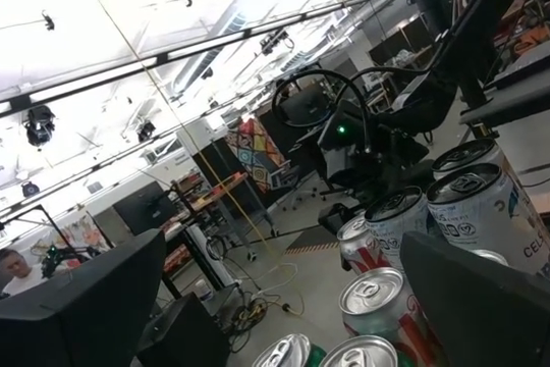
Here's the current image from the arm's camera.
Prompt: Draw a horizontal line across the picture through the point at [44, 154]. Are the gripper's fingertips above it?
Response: No.

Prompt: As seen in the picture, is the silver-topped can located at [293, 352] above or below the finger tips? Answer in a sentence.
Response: In the picture, the silver-topped can located at [293, 352] is below the finger tips.

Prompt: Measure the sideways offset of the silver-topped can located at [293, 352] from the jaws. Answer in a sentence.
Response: To line the gripper up with the silver-topped can located at [293, 352], it needs to move 17mm to the right.

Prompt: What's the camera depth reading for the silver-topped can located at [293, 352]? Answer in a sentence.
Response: The silver-topped can located at [293, 352] sits 231mm from the camera.

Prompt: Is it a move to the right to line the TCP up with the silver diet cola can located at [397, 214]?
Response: Yes.

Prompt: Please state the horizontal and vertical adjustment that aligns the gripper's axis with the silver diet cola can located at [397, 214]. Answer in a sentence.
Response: The alignment correction needed for the silver diet cola can located at [397, 214] in the gripper's own frame is 106mm to the right and 58mm down.

